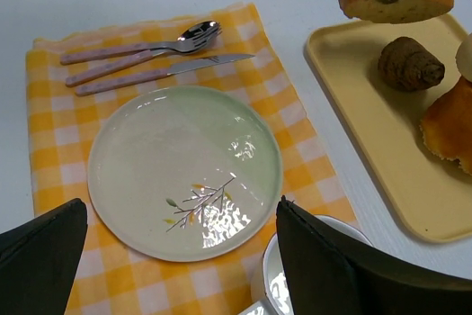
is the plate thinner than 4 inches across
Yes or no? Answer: no
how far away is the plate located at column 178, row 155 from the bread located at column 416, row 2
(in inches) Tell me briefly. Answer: 11.9 inches
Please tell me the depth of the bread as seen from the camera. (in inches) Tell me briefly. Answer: Somewhere near 14.5 inches.
